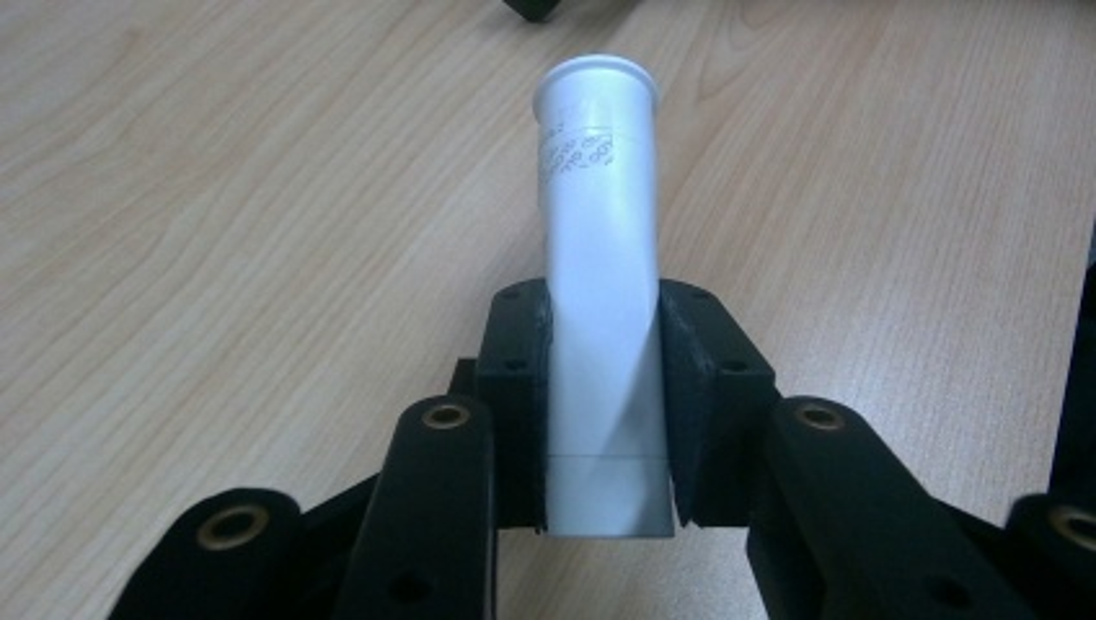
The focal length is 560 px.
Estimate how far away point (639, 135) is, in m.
0.105
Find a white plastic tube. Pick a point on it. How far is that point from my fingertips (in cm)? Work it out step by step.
Where the fingertips would meet: pixel (599, 342), depth ~ 11.2 cm
White plastic tube: pixel (595, 277), depth ~ 9.6 cm
Forward = object depth - fingertip depth = 9.6 - 11.2 = -1.6 cm
Right of the fingertips ~ -0.2 cm
Down from the fingertips ~ -1.2 cm
Total distance = sqrt(forward**2 + right**2 + down**2) = sqrt((-1.6)**2 + (-0.2)**2 + (-1.2)**2) = 2.0 cm
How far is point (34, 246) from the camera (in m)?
0.180
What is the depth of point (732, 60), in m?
0.211
